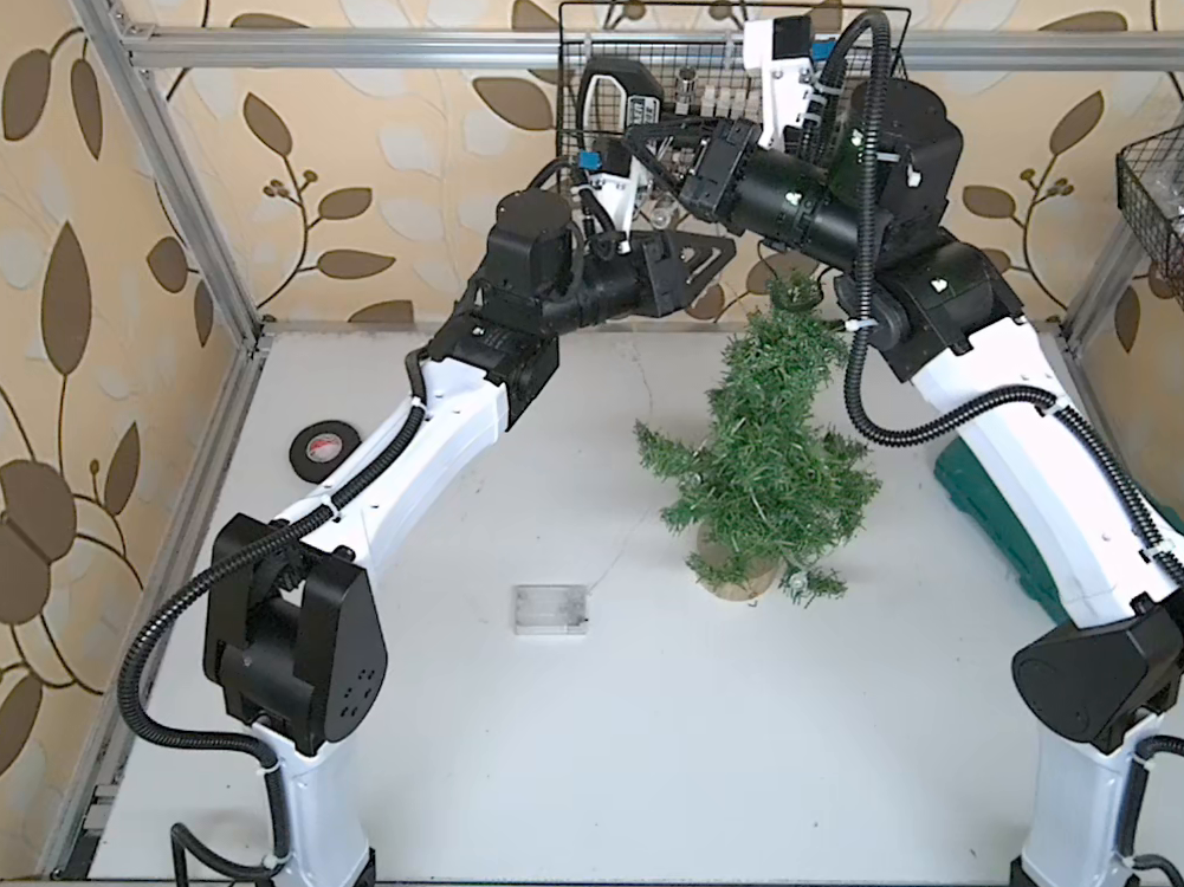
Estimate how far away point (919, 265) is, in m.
0.54
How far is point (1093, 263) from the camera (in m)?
1.18
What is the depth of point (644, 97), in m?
0.84
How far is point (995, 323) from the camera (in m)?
0.53
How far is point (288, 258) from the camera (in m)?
1.19
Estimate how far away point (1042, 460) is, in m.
0.50
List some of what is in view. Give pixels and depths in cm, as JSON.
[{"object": "aluminium frame post", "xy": [218, 298], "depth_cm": 120.2}]
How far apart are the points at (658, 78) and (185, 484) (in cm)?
78.0
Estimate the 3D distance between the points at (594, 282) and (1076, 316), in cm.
86.3
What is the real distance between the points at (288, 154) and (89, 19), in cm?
23.6
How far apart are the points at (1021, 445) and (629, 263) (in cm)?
33.3
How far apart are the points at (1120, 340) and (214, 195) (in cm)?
122.0
